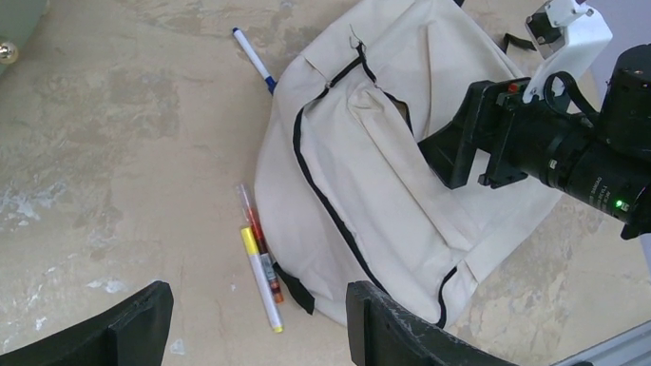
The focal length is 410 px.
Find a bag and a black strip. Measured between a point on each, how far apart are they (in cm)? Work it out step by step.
Bag: pixel (367, 221), depth ≈ 46.4 cm
Black strip: pixel (300, 295), depth ≈ 45.5 cm
Difference in the image plane ≈ 11.1 cm
Depth difference = 46.4 - 45.5 = 0.9 cm
Straight-line distance = √(difference in the image plane² + depth difference²) = √(11.1² + 0.9²) = 11.1 cm
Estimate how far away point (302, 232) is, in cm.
44.8
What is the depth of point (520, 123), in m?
0.34
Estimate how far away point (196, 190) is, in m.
0.46
